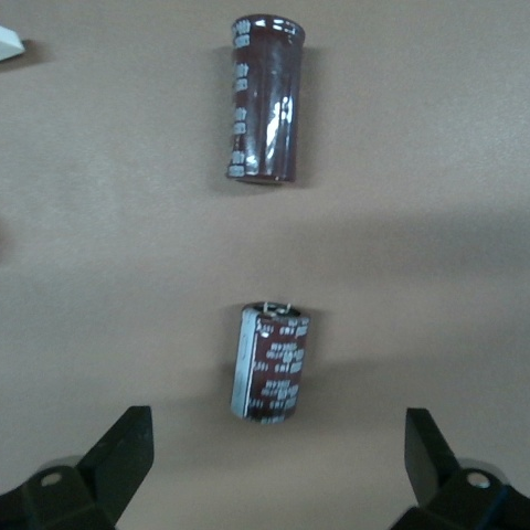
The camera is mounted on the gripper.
* **width of the smaller capacitor in scene:** 2.8 centimetres.
* **the smaller capacitor length:** 5.2 centimetres.
